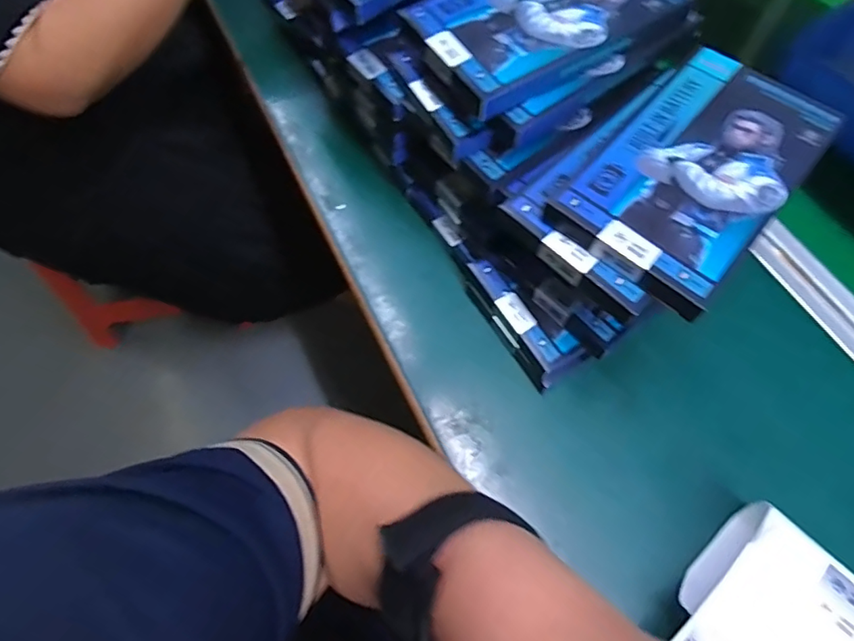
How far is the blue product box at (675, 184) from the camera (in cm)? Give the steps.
Opposite edges: (766, 76), (619, 265)
Physical size ≈ 13.6 cm
Size in pixels = √((766 - 619)² + (265 - 76)²) = 239 px
Focal length ≈ 530 px
Depth = focal length × physical size / size in pixels = 530 × 13.6 / 239 = 30.2 cm
